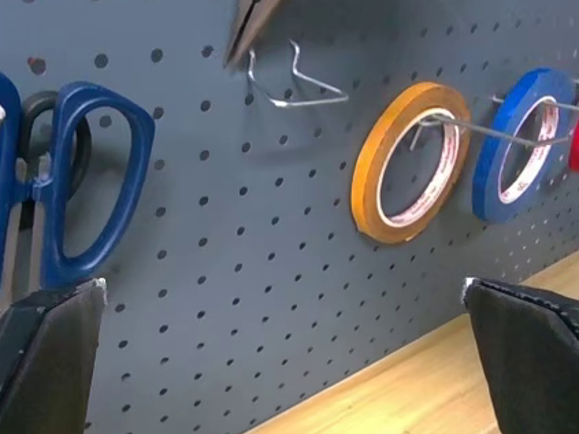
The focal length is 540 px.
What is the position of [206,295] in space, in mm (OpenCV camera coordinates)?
(-47, 44, 297)

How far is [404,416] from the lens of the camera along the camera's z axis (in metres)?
0.418

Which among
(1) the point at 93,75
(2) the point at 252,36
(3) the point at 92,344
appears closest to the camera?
(3) the point at 92,344

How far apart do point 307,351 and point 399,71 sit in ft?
0.656

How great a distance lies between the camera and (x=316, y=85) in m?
0.280

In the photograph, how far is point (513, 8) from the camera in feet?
1.183

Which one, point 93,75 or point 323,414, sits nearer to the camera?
point 93,75

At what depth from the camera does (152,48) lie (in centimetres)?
21.6

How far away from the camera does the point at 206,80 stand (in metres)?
0.237

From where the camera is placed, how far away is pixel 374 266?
396mm

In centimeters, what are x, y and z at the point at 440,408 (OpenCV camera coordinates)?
(11.9, 15.2, 42.9)

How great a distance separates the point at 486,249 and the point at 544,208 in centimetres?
8.7

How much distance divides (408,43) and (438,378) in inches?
11.06

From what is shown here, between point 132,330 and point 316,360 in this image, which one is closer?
point 132,330

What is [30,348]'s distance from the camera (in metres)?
0.069

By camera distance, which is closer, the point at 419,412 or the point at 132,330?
the point at 132,330

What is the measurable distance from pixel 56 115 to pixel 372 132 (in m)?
0.201

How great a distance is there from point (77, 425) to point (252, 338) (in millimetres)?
263

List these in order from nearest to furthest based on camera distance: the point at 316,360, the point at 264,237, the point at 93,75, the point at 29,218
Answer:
1. the point at 29,218
2. the point at 93,75
3. the point at 264,237
4. the point at 316,360

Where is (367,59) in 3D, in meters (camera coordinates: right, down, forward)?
(0.040, -0.083, 0.295)

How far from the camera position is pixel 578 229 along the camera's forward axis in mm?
635

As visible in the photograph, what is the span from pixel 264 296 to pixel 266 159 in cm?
9.4

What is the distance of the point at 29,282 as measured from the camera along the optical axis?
0.612 feet
